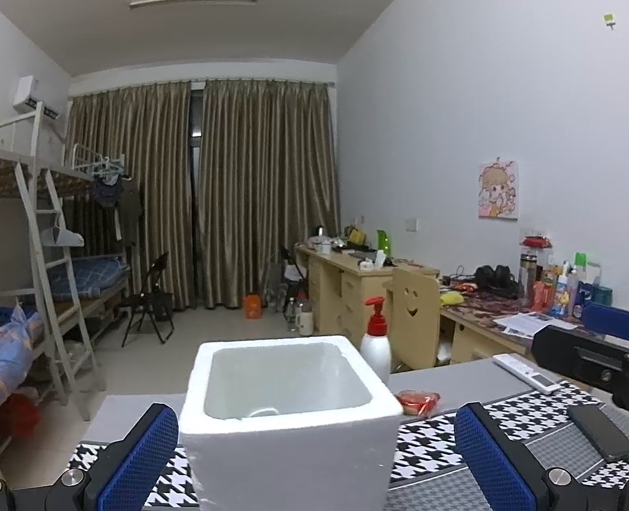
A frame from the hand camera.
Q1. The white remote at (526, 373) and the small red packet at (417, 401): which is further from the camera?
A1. the white remote

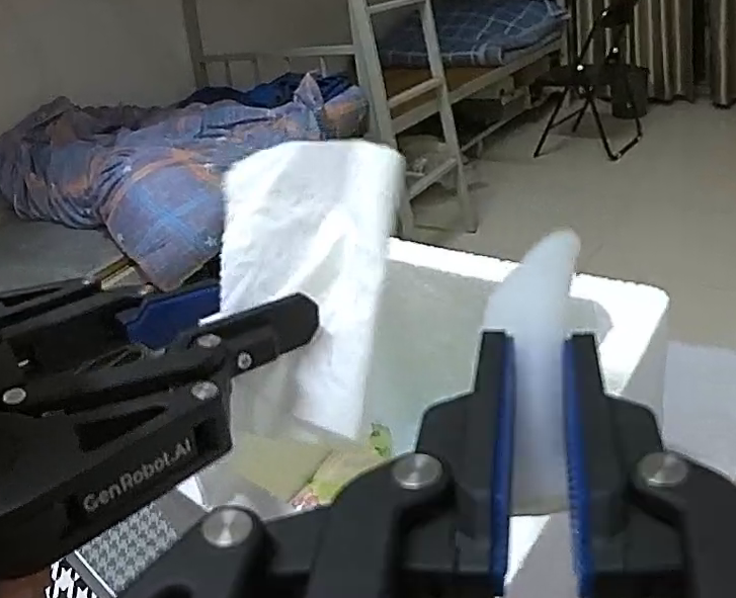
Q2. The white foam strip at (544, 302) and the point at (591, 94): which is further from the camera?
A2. the point at (591, 94)

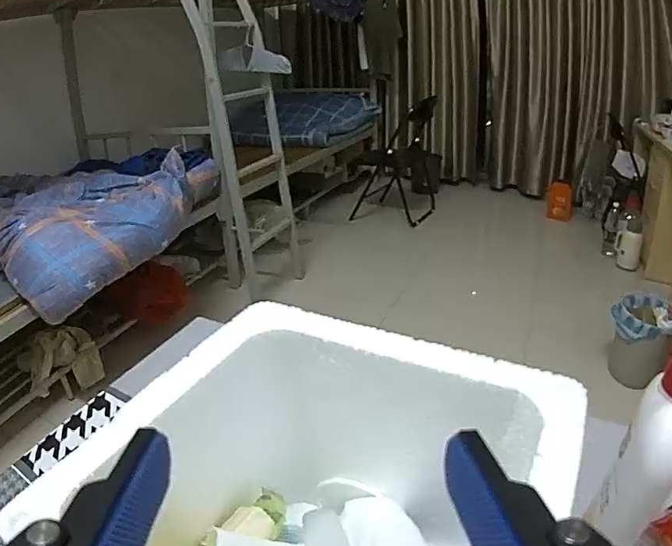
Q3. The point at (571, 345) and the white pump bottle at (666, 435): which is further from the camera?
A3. the point at (571, 345)

